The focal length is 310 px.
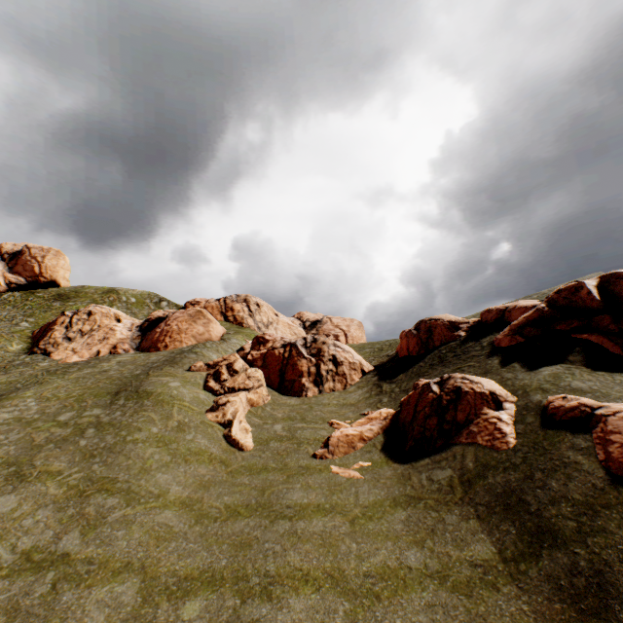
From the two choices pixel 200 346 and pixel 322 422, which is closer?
pixel 322 422

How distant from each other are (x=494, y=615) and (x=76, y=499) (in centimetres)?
1518

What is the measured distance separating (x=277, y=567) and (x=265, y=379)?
2014 centimetres

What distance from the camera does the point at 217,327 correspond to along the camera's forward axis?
124 feet

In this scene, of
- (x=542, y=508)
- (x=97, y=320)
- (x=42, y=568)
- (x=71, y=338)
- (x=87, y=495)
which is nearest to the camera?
(x=542, y=508)

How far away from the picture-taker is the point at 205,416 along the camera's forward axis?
20.1m

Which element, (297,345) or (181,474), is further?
(297,345)

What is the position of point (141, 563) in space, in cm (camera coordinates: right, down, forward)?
(-560, 830, 1027)

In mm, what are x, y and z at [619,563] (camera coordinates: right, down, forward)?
(7263, 5932, 7344)

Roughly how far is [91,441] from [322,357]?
1829cm

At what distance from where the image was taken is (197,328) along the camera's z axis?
35375 millimetres

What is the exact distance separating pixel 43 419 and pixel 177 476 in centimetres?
1062

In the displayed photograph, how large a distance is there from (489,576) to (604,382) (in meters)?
10.6

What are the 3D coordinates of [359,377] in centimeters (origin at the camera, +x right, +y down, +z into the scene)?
(468, 638, 3025)

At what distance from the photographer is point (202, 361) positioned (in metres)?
28.6

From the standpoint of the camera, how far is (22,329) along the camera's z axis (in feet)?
135

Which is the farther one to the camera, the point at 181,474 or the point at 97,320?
the point at 97,320

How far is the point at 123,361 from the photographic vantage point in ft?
98.3

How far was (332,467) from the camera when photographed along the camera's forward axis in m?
15.4

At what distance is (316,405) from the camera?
24.8 m

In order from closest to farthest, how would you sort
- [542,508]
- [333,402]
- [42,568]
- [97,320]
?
[542,508] → [42,568] → [333,402] → [97,320]

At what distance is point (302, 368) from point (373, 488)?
52.9 feet

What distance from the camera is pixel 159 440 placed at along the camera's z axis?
16922mm
